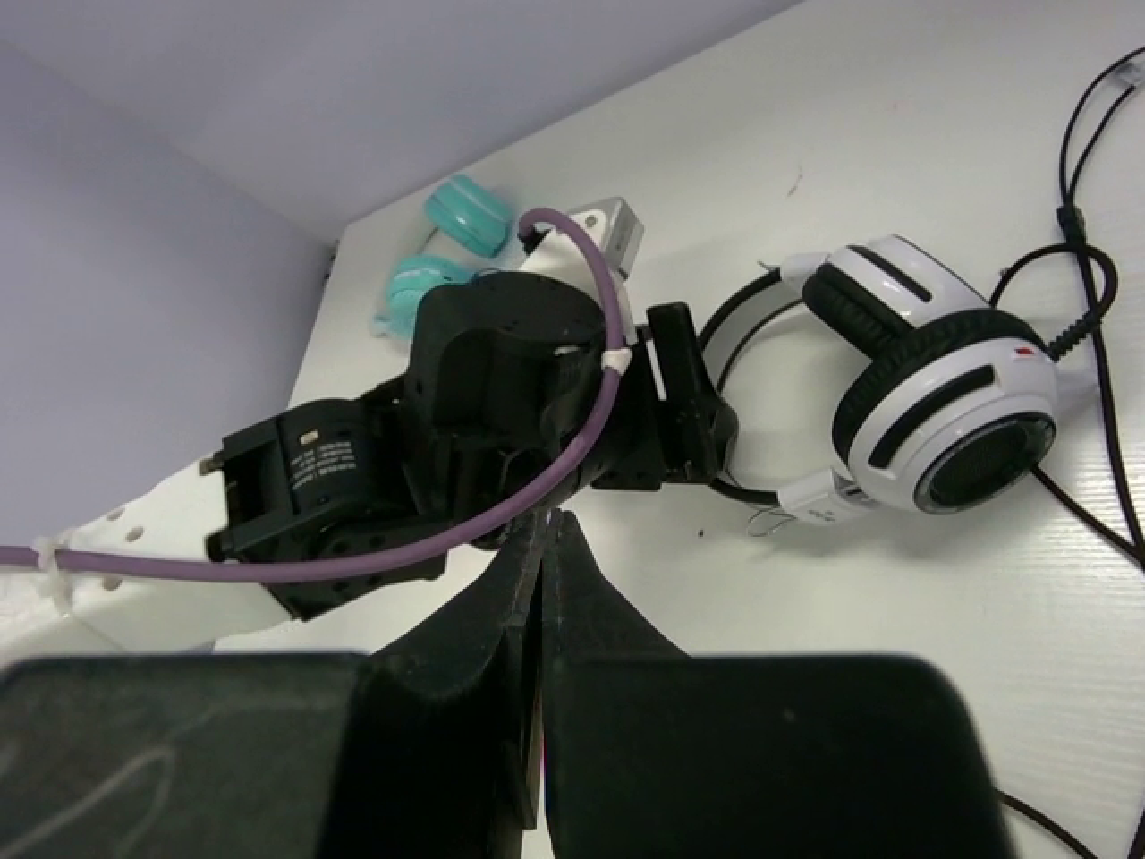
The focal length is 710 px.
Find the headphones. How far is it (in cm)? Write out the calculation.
Pixel: (467, 213)
Endpoints: (391, 333), (486, 190)
Apparent size = √((486 − 391)² + (333 − 190)²) = 172 px
Real size ≈ 16.5 cm
Depth = focal length × real size ÷ apparent size = 710 × 16.5 ÷ 172 = 68.1 cm
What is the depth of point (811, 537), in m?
0.405
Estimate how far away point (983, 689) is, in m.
0.328
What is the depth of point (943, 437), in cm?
29.2
